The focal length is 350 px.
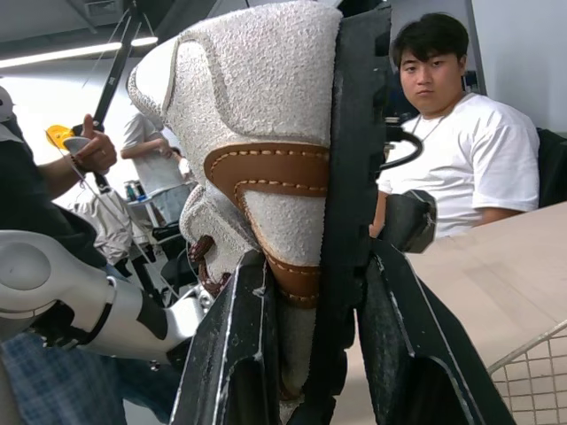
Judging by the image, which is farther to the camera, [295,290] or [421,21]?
[421,21]

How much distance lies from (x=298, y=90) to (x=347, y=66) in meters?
0.01

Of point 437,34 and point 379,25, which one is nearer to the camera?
point 379,25

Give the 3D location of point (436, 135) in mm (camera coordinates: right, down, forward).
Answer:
(413, -214, 901)

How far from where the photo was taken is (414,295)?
0.224 ft

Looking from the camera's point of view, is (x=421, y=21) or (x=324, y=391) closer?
(x=324, y=391)

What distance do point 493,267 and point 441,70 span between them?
1.944 ft

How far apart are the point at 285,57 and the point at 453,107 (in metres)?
0.98

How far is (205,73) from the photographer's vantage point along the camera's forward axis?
7.3 cm

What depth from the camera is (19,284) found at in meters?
0.24

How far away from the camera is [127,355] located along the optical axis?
1.044ft

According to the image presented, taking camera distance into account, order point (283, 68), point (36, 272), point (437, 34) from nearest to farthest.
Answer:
point (283, 68) → point (36, 272) → point (437, 34)

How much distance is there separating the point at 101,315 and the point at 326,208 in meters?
0.28

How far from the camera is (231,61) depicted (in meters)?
0.07

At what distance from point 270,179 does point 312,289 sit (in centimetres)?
2.6

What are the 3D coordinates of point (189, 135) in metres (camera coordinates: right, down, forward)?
(-0.021, -0.019, 0.080)

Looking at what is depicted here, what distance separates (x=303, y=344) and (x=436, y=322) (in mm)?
34

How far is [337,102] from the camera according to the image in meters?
0.07

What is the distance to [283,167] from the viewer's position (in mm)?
70

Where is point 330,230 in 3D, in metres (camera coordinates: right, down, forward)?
(0.011, 0.003, 0.073)

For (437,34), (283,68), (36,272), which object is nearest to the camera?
(283,68)

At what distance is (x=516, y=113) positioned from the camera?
0.82m

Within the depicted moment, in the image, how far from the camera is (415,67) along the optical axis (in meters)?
0.88
